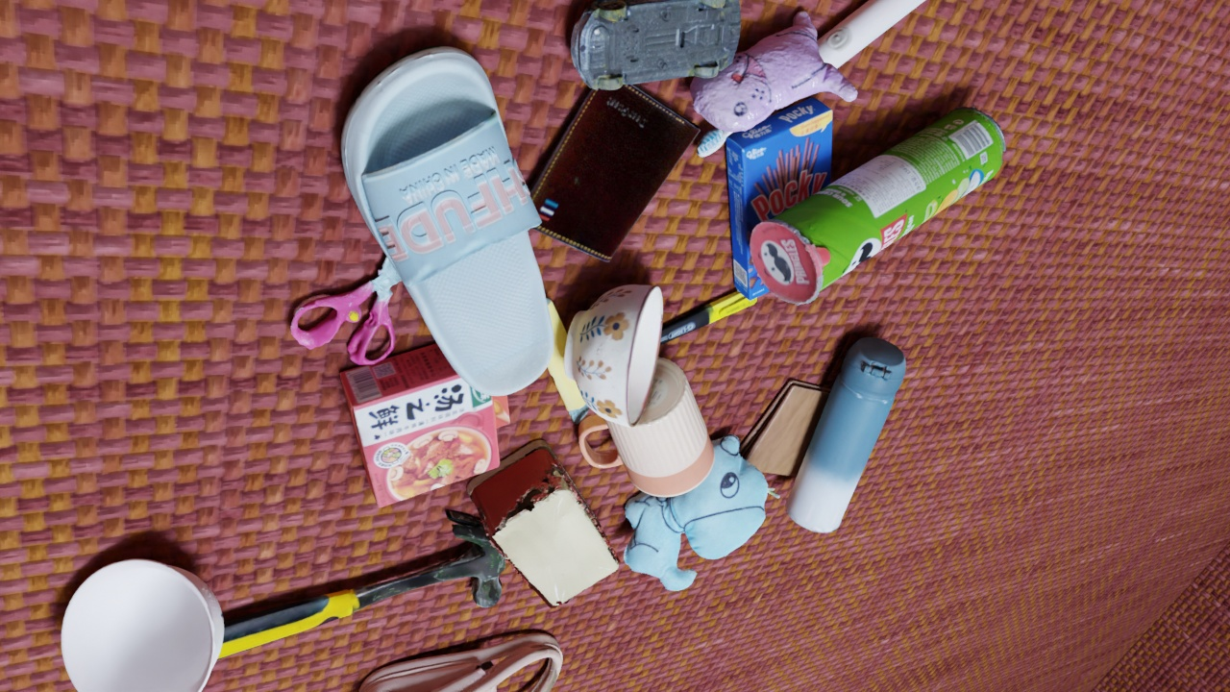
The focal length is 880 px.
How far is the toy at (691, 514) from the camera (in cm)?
89.8
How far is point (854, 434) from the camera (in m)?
0.901
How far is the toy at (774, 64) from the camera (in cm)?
61.8
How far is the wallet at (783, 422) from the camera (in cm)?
95.0
